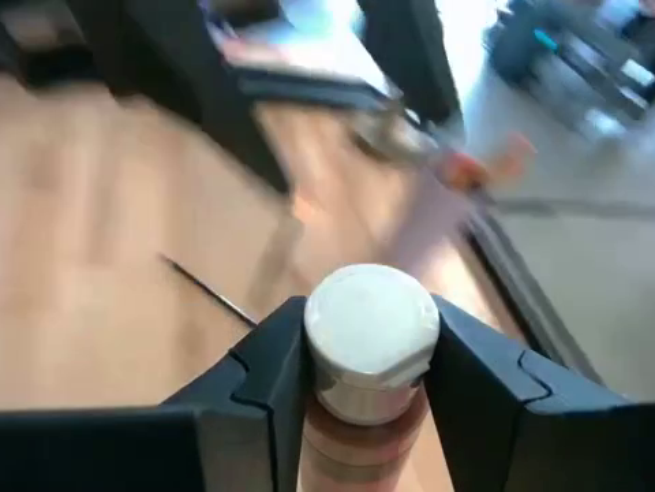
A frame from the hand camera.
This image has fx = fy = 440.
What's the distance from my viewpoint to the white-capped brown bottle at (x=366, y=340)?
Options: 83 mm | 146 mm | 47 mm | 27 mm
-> 83 mm
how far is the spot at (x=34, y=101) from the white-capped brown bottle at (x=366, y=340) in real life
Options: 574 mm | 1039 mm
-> 574 mm
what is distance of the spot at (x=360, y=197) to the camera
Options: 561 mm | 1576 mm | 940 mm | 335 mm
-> 561 mm
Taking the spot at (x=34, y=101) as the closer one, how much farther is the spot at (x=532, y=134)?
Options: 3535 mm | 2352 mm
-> 2352 mm
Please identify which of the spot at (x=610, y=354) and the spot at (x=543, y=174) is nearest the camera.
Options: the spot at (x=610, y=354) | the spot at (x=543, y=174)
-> the spot at (x=610, y=354)
